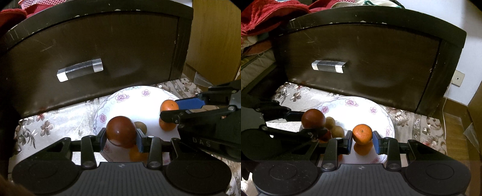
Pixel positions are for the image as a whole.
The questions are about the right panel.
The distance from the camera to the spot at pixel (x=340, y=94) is two hundred ninety-seven millimetres.
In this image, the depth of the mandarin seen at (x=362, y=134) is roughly one hundred thirty-one millimetres.
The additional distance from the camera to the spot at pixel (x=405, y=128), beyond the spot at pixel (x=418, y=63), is fifty-two millimetres.
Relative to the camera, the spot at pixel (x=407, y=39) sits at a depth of one hundred fifty-five millimetres.
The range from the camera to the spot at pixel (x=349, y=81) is two hundred sixty-five millimetres.
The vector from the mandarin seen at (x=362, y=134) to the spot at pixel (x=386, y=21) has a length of one hundred seventy-nine millimetres.
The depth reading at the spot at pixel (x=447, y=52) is one hundred thirty-six millimetres.
